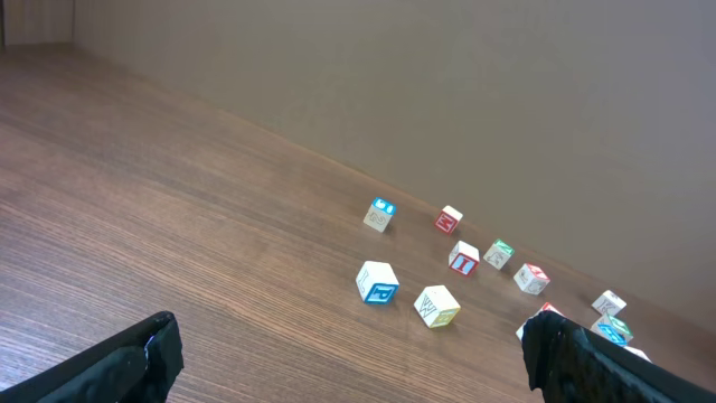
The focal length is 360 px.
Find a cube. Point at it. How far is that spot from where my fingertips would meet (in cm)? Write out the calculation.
Where the fingertips would meet: pixel (355, 331), depth ≈ 9.5 cm
Cube: pixel (436, 306), depth ≈ 36.5 cm
Forward = object depth − fingertip depth = 36.5 − 9.5 = 27.0 cm
Right of the fingertips ≈ 7.9 cm
Down from the fingertips ≈ 7.0 cm
Straight-line distance = √(forward² + right² + down²) = √(27.0² + 7.9² + 7.0²) = 29.0 cm
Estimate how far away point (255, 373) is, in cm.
26.0
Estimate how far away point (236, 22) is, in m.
0.547
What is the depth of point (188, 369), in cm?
24.3
